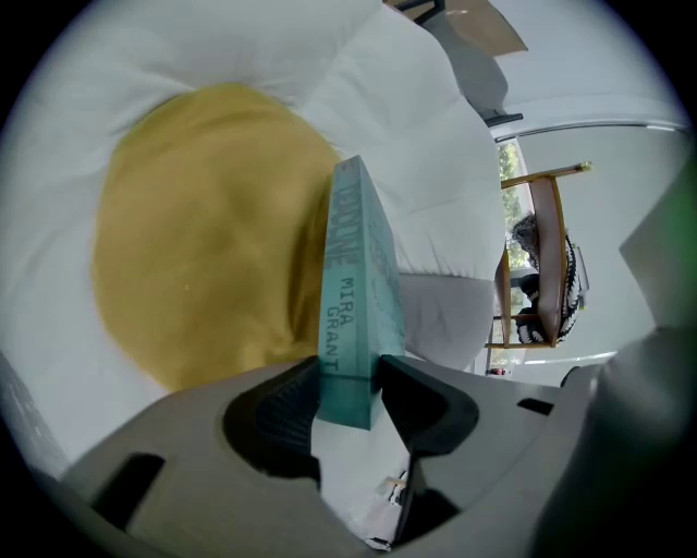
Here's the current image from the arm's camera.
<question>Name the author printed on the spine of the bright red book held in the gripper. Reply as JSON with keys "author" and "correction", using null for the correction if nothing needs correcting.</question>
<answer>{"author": "Mira Grant", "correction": "The book is teal, not bright red."}</answer>
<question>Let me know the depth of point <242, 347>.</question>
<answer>0.103 m</answer>
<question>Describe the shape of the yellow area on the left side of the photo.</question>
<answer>It is roughly round.</answer>
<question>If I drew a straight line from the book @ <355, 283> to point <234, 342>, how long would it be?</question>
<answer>0.096 m</answer>
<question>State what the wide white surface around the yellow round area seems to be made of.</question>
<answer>Soft fabric</answer>
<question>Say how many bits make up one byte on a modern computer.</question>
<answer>Eight bits</answer>
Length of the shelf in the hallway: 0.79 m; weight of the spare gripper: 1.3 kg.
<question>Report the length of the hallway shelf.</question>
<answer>The hallway shelf is 0.79 m long.</answer>
